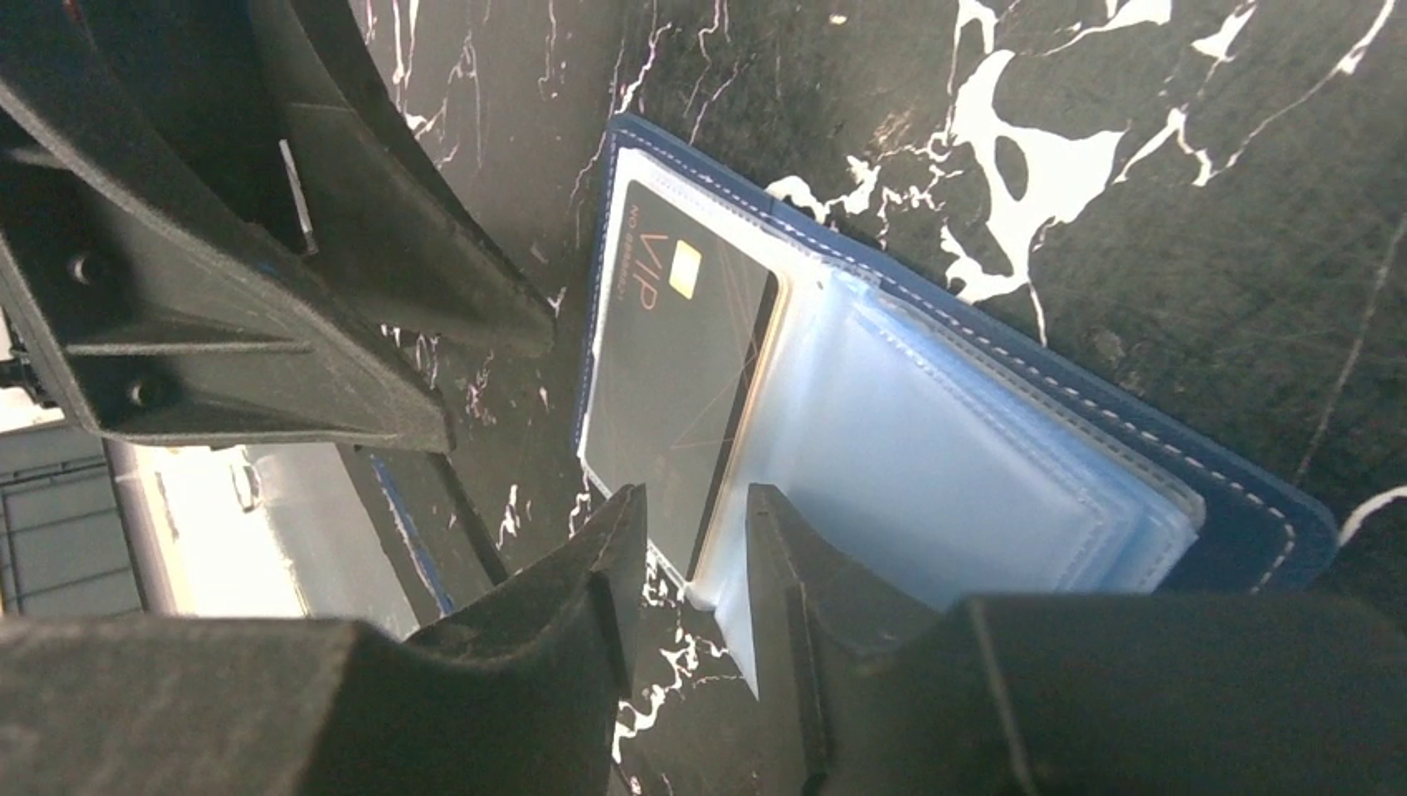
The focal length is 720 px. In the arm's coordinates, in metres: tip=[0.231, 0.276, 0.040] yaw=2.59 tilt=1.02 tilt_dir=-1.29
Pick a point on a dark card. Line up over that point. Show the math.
Dark card: pixel (691, 299)
Going straight down, the gripper lands at: (725, 472)
Offset right in the picture ≈ -0.011 m
Offset up in the picture ≈ 0.037 m
Picture right, in the arm's axes = (cos(yaw), sin(yaw)) = (cos(2.59), sin(2.59)) = (-0.852, 0.524)
Picture up, in the arm's axes = (-sin(yaw), cos(yaw)) = (-0.524, -0.852)
Move = offset right × picture right + offset up × picture up = -0.011 × (-0.852, 0.524) + 0.037 × (-0.524, -0.852) = (-0.010, -0.037) m
Goal = tip + move = (0.231, 0.276) + (-0.010, -0.037) = (0.221, 0.239) m
Distance to move = √((-0.010)² + (-0.037)²) = 0.038 m
Already lined up (within 0.02 m)? 0.038 ≥ 0.02, so no
